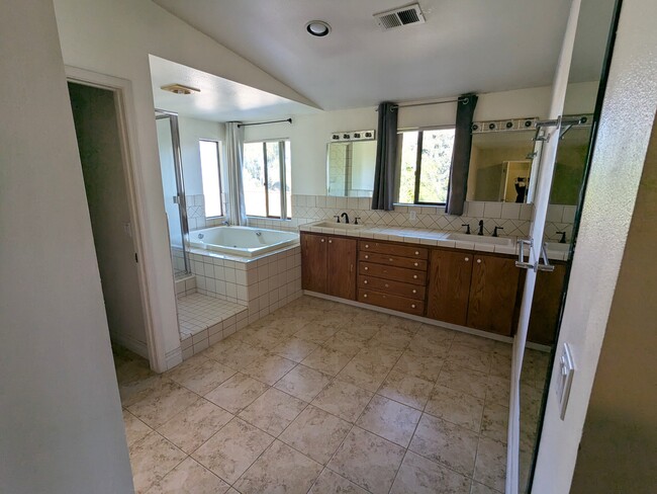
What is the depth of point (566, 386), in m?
0.64
